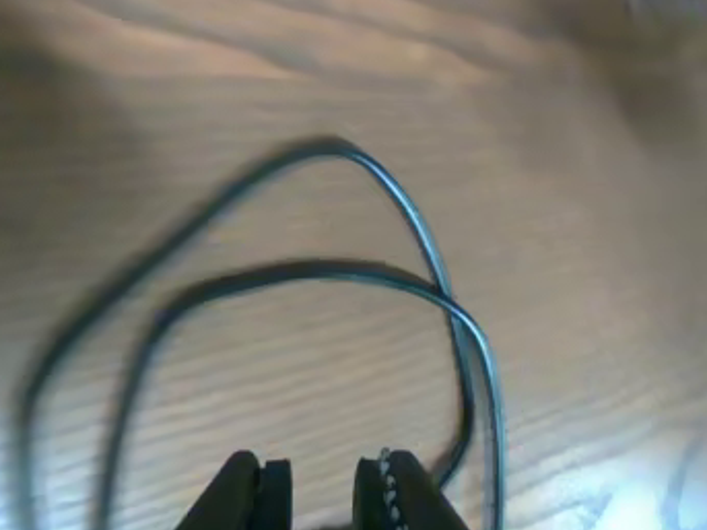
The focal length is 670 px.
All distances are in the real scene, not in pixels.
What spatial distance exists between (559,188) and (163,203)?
0.18 meters

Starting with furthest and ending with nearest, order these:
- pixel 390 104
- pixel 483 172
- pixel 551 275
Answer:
pixel 551 275
pixel 483 172
pixel 390 104

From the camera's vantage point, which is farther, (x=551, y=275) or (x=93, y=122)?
(x=551, y=275)

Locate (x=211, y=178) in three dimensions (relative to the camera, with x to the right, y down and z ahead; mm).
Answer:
(-41, -25, 189)

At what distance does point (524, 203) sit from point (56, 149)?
0.18 m

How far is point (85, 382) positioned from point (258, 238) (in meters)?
0.06

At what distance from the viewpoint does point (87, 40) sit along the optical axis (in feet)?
0.56

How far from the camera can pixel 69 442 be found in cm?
16.2

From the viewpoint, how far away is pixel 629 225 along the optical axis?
322mm

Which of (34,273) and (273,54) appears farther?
(273,54)

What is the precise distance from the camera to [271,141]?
202 mm

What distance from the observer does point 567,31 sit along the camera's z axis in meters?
0.30

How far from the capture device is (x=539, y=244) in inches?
10.98

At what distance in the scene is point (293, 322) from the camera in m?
0.20

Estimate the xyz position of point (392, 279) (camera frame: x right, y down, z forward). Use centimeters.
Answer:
(1.3, 0.5, 22.8)

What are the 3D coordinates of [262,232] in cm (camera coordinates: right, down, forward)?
(-2.7, -1.0, 19.9)

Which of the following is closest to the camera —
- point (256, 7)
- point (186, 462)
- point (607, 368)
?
point (186, 462)

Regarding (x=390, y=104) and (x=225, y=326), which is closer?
(x=225, y=326)

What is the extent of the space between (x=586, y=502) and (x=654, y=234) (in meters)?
0.13

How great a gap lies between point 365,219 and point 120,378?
0.309 ft

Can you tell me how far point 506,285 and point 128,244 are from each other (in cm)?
15.0

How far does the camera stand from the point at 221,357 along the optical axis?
0.19m

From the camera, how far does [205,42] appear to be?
0.624ft
